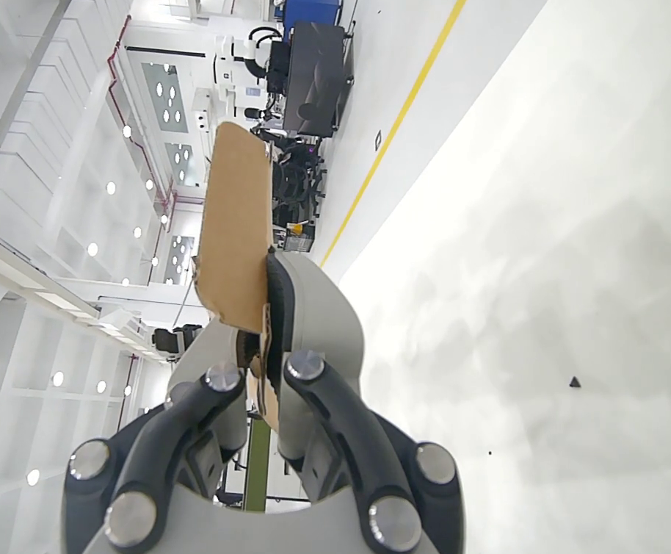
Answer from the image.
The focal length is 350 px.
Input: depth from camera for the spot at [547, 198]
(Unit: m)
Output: 0.279 metres
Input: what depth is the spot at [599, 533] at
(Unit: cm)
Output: 21.4 centimetres
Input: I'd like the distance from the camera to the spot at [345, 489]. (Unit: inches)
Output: 2.5 inches
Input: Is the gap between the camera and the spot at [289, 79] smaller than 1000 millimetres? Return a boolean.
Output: false
